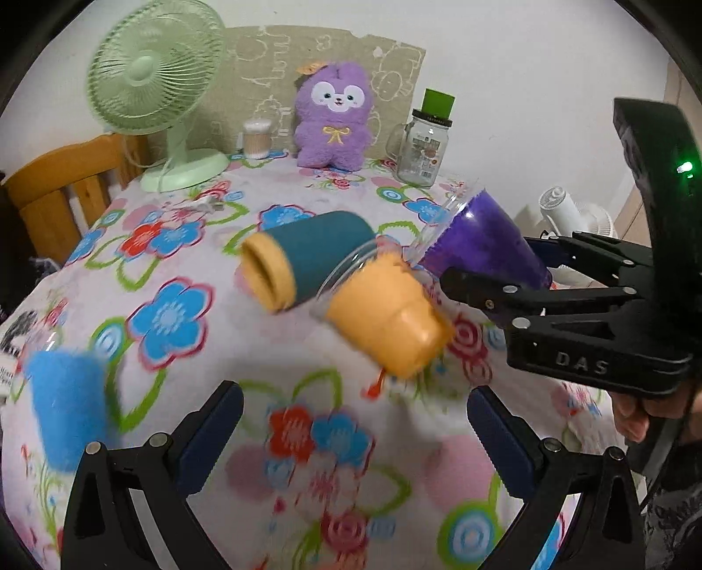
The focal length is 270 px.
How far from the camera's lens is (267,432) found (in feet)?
0.50

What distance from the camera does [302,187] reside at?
37.8 centimetres

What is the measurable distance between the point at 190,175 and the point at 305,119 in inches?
8.66

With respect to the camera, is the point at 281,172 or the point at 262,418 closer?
the point at 262,418

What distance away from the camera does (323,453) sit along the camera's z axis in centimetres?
15.0

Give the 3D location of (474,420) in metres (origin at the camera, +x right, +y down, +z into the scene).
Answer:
(0.052, 0.050, 0.100)

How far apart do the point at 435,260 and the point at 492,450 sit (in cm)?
10.4

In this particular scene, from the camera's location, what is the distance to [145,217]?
278 millimetres

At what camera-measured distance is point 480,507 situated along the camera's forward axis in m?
0.13

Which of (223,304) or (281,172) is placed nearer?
(223,304)

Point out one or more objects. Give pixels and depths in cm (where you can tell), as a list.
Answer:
- orange cup [386, 311]: 16.4 cm
- blue cup [66, 412]
- green fan [158, 88]
- purple plush toy [333, 118]: 37.5 cm
- green lid [438, 105]: 34.4 cm
- cotton swab jar [257, 138]: 41.8 cm

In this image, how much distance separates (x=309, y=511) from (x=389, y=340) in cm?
11.8

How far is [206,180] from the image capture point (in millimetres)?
365

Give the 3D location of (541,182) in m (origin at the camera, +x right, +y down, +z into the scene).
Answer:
(0.587, -0.383, 0.628)

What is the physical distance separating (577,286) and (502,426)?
776 millimetres

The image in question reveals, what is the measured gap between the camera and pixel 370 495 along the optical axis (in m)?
0.14

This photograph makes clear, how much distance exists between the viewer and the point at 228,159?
427mm

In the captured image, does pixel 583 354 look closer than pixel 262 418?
Yes
